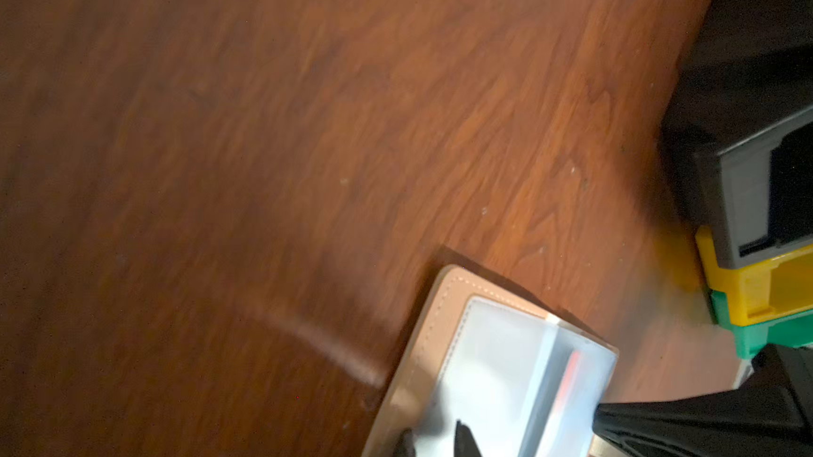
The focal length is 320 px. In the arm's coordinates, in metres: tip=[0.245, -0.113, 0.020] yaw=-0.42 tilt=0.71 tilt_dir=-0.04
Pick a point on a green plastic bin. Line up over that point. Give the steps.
Green plastic bin: at (794, 330)
Spot straight below the gripper: (426, 422)
Gap right in the image ≈ 0.429 m
Gap up in the image ≈ -0.076 m, ignoring height (the point only appears above the landing spot because of the viewpoint)
Image right, in the arm's axes = (cos(yaw), sin(yaw)) = (cos(-0.42), sin(-0.42)) = (0.913, -0.408)
Image up, in the arm's axes = (-sin(yaw), cos(yaw)) = (0.408, 0.913)
Move = gap right * image right + gap up * image up = 0.429 * (0.913, -0.408) + (-0.076) * (0.408, 0.913) = (0.361, -0.244) m
Target = tip + move = (0.245, -0.113) + (0.361, -0.244) = (0.606, -0.357) m
Distance to move = sqrt(0.361^2 + (-0.244)^2) = 0.436 m
Lined up before moving (within 0.02 m)? 0.436 >= 0.02, so no
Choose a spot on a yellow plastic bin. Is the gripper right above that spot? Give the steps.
Yellow plastic bin: at (785, 285)
Spot straight below the gripper: (426, 422)
Gap right in the image ≈ 0.341 m
Gap up in the image ≈ -0.014 m, ignoring height (the point only appears above the landing spot because of the viewpoint)
Image right, in the arm's axes = (cos(yaw), sin(yaw)) = (cos(-0.42), sin(-0.42)) = (0.913, -0.408)
Image up, in the arm's axes = (-sin(yaw), cos(yaw)) = (0.408, 0.913)
Move = gap right * image right + gap up * image up = 0.341 * (0.913, -0.408) + (-0.014) * (0.408, 0.913) = (0.306, -0.152) m
Target = tip + move = (0.245, -0.113) + (0.306, -0.152) = (0.551, -0.265) m
Distance to move = sqrt(0.306^2 + (-0.152)^2) = 0.342 m
Lined up (within 0.02 m)? 0.342 >= 0.02, so no
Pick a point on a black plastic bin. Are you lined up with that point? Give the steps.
Black plastic bin: at (779, 124)
Spot straight below the gripper: (426, 422)
Gap right in the image ≈ 0.147 m
Gap up in the image ≈ 0.091 m
Image right, in the arm's axes = (cos(yaw), sin(yaw)) = (cos(-0.42), sin(-0.42)) = (0.913, -0.408)
Image up, in the arm's axes = (-sin(yaw), cos(yaw)) = (0.408, 0.913)
Move = gap right * image right + gap up * image up = 0.147 * (0.913, -0.408) + 0.091 * (0.408, 0.913) = (0.171, 0.023) m
Target = tip + move = (0.245, -0.113) + (0.171, 0.023) = (0.416, -0.090) m
Distance to move = sqrt(0.171^2 + 0.023^2) = 0.173 m
Lined up (within 0.02 m)? 0.173 >= 0.02, so no
